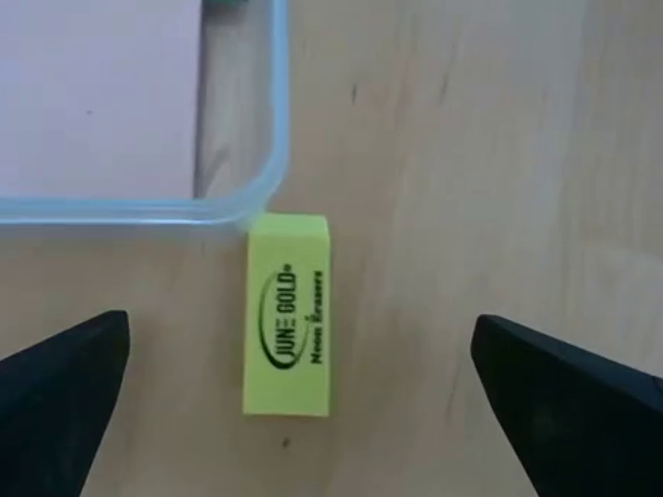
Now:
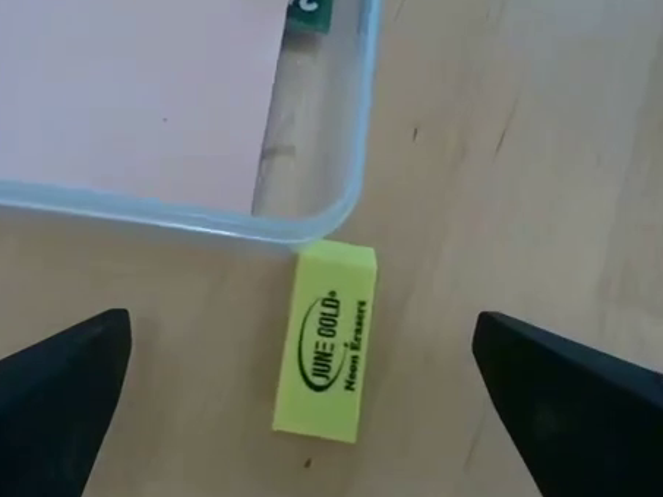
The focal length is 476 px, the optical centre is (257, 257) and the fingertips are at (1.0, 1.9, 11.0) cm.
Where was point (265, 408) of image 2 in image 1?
[235, 393]
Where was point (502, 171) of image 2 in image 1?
[447, 120]
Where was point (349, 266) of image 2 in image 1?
[300, 237]
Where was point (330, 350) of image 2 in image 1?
[291, 325]
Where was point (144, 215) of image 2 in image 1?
[82, 215]
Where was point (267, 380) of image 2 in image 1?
[234, 365]
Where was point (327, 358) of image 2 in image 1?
[289, 335]
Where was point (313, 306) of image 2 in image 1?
[269, 283]
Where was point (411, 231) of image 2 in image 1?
[361, 193]
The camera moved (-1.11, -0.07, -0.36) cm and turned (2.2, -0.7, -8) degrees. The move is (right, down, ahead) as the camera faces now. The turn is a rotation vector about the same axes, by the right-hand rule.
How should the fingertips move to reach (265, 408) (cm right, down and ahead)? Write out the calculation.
Same point in image 1: (235, 393)
Lens distortion: small
Without the rotation = (235, 393) rotated by (-2.2, 0.7, 8) degrees = (220, 409)
Disparity in x = 220 − 265 = -45 px
Pixels from centre = 220 − 257 = -37 px
Depth = (focal length × move right − pixels from centre × move ahead) / disparity = (476 × (-1.11) − (-37) × (-0.36)) / (-45) = (-528.36 − 13.32) / (-45) = -541.68 / (-45) = 12.0 cm
Right of the camera = (x − centre x) × depth / focal length = (265 − 257) × 12.0 / 476 = 0.2 cm
Down from the camera = (y − centre y) × depth / focal length = (408 − 257) × 12.0 / 476 = 3.8 cm
From the fingertips = (right, down, depth) − fingertips = (0.2, 3.8, 12.0) − (1.0, 1.9, 11.0) = (-0.8, 1.9, 1.0) cm
Between the fingers? no
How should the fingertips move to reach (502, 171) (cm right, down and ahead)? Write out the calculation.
Same point in image 1: (447, 120)
Lens distortion: small
Without the rotation = (447, 120) rotated by (-2.2, 0.7, 8) degrees = (468, 167)
Disparity in x = 468 − 502 = -34 px
Pixels from centre = 468 − 257 = 211 px
Depth = (focal length × move right − pixels from centre × move ahead) / disparity = (476 × (-1.11) − 211 × (-0.36)) / (-34) = (-528.36 − (-75.96)) / (-34) = -452.4 / (-34) = 13.3 cm
Right of the camera = (x − centre x) × depth / focal length = (502 − 257) × 13.3 / 476 = 6.8 cm
Down from the camera = (y − centre y) × depth / focal length = (171 − 257) × 13.3 / 476 = -2.4 cm
From the fingertips = (right, down, depth) − fingertips = (6.8, -2.4, 13.3) − (1.0, 1.9, 11.0) = (5.8, -4.3, 2.3) cm
Between the fingers? no
